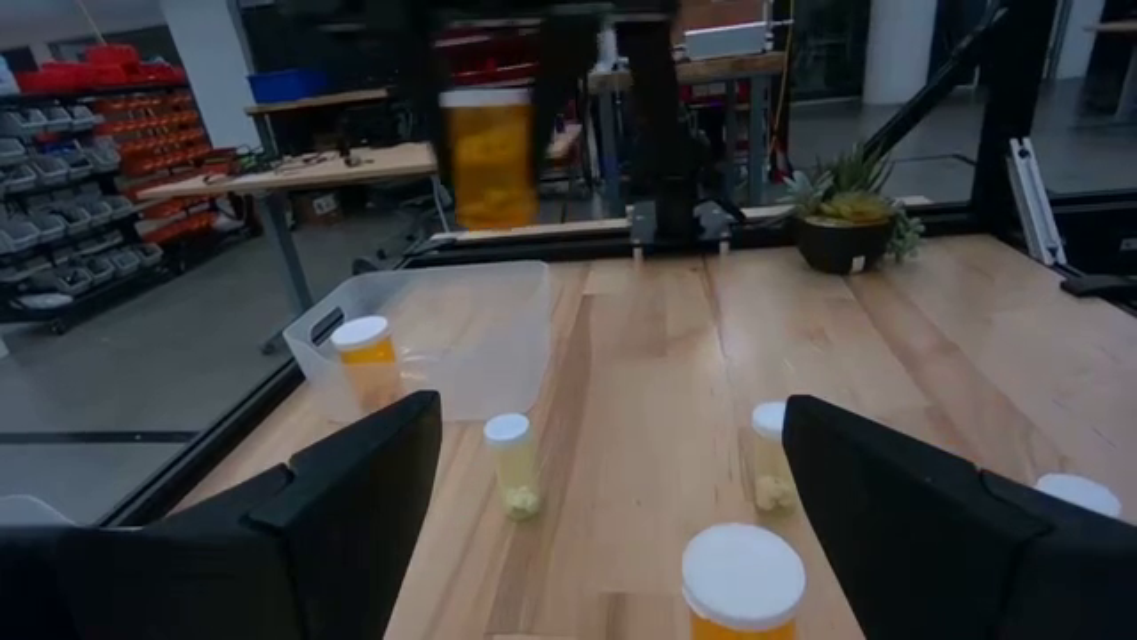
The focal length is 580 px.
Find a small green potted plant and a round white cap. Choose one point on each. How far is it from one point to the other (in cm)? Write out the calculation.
Small green potted plant: pixel (855, 224), depth ≈ 58.0 cm
Round white cap: pixel (1084, 489), depth ≈ 23.8 cm
Offset across the image ≈ 18.5 cm
Depth offset = 58.0 - 23.8 = 34.2 cm
Total distance = sqrt(offset across the image^2 + depth offset^2) = sqrt(18.5^2 + 34.2^2) = 38.9 cm
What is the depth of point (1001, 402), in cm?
39.2
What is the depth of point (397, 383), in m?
0.454
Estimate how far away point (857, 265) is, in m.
0.602
